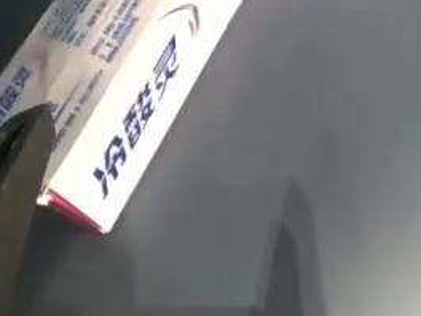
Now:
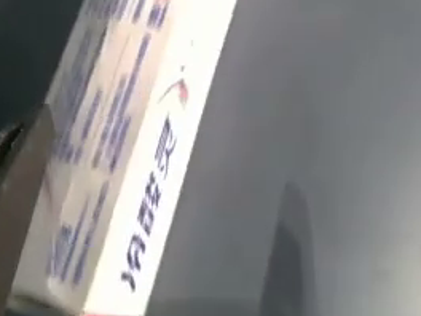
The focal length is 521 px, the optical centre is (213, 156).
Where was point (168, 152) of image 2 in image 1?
[168, 73]
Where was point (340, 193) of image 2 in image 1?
[328, 153]
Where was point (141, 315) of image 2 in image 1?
[108, 228]
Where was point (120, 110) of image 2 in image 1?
[128, 11]
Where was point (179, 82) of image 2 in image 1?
[192, 7]
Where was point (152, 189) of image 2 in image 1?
[144, 100]
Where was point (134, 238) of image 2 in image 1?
[116, 140]
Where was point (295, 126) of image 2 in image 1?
[298, 84]
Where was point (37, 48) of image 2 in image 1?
out of view
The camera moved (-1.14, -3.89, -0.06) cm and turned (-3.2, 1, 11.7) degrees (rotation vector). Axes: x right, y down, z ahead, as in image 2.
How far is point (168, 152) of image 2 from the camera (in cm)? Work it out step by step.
Same point in image 1: (168, 73)
Lens distortion: small
With the camera's turn undone = (168, 73) rotated by (3.2, -1, -11.7) degrees = (139, 55)
Disparity in y = 55 - 152 = -97 px
Pixels from centre = 55 - 156 = -101 px
Depth = (focal length × move down - pixels from centre × move ahead) / disparity = (521 × (-3.89) - (-101) × (-0.06)) / (-97) = (-2026.69 - 6.06) / (-97) = -2032.75 / (-97) = 21.0 cm
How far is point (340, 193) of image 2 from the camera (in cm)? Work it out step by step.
Same point in image 1: (328, 153)
Lens distortion: small
With the camera's turn undone = (328, 153) rotated by (3.2, -1, -11.7) degrees = (313, 102)
Disparity in y = 102 - 193 = -91 px
Pixels from centre = 102 - 156 = -54 px
Depth = (focal length × move down - pixels from centre × move ahead) / disparity = (521 × (-3.89) - (-54) × (-0.06)) / (-91) = (-2026.69 - 3.24) / (-91) = -2029.93 / (-91) = 22.3 cm
